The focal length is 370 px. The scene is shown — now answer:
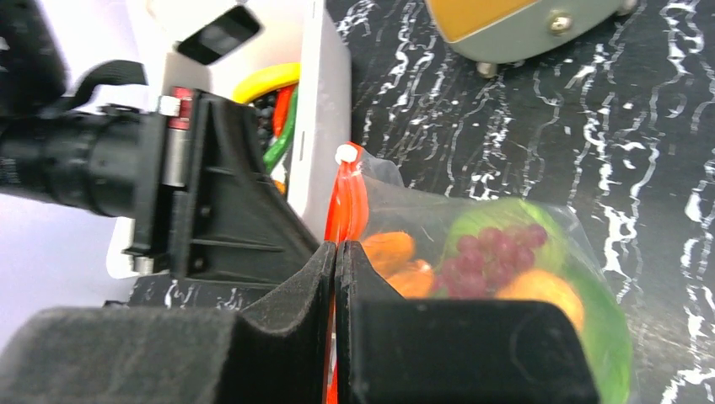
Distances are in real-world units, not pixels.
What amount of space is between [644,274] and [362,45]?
1.672 ft

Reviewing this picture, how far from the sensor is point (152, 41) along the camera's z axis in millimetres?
174

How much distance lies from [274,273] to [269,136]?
1.472ft

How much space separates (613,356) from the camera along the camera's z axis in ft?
0.98

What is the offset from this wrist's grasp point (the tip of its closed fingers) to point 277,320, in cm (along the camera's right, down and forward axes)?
(-0.7, 0.5, -7.8)

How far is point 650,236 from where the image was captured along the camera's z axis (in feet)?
1.06

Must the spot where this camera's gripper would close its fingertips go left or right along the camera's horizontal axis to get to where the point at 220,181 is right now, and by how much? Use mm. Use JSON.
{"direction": "left", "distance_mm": 65}

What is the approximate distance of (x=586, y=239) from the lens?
34.8cm

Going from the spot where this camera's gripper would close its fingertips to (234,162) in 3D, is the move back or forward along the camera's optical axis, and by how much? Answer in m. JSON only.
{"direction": "forward", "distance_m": 0.042}

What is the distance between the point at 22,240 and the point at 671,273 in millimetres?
832

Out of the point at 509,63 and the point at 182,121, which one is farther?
the point at 509,63

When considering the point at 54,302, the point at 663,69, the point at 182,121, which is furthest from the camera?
the point at 54,302

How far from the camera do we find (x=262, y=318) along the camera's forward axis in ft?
0.24

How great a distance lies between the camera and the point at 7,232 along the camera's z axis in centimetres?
55.0

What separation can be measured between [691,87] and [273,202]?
417mm

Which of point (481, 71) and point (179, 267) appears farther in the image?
point (481, 71)

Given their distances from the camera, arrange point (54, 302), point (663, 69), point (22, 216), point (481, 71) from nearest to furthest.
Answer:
point (663, 69) < point (481, 71) < point (22, 216) < point (54, 302)

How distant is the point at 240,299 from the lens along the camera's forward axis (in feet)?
1.75

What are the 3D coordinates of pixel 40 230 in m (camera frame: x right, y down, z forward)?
(-0.510, 0.039, 0.581)

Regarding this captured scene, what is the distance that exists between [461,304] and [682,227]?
0.39m

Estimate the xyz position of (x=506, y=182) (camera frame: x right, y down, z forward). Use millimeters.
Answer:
(166, -26, 408)

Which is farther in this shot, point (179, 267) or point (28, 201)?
point (28, 201)

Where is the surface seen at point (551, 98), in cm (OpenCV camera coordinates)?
(22.3, -12.4, 41.9)

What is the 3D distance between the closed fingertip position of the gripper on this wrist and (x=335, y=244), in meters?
0.004

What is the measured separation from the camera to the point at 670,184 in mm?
332

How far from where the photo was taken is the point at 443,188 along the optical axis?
442 mm

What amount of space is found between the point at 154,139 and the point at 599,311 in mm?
360
